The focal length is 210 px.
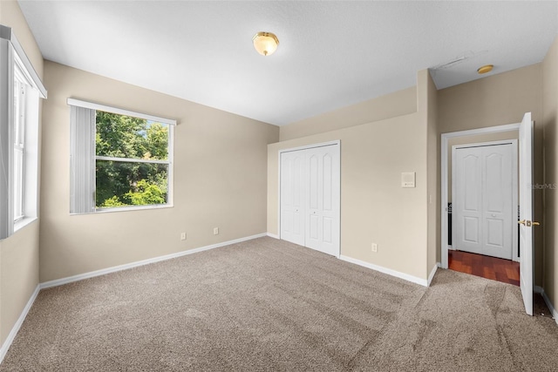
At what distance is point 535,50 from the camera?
7.39 feet

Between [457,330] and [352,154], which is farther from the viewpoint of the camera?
[352,154]

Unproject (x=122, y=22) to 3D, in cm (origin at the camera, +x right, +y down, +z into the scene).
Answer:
(-142, -149, 192)

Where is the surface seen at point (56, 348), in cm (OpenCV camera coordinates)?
(-171, 124, 162)

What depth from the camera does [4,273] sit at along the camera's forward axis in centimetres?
159

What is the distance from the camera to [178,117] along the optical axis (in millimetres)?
3594

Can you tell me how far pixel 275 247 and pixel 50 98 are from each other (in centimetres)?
383

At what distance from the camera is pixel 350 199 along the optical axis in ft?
11.3

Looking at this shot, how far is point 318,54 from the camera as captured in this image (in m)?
2.39

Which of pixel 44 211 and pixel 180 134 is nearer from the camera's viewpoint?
pixel 44 211

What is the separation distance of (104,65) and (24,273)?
2.42 meters

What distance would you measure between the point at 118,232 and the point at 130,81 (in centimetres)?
218

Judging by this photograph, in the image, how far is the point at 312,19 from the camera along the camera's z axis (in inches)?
74.1

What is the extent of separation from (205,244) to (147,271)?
1.05 meters

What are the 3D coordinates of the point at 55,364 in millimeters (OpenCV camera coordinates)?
(-1560, 1247, 1474)

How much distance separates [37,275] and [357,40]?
4.34 metres

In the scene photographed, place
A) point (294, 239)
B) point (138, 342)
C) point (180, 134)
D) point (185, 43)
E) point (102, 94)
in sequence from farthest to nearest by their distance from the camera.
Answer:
point (294, 239), point (180, 134), point (102, 94), point (185, 43), point (138, 342)

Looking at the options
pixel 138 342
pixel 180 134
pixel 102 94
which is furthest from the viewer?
pixel 180 134

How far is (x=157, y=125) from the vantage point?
3430mm

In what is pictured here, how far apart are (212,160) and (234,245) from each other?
1.73 meters

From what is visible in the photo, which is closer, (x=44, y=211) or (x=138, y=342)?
(x=138, y=342)

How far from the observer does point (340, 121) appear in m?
4.08

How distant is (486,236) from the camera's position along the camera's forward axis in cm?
378
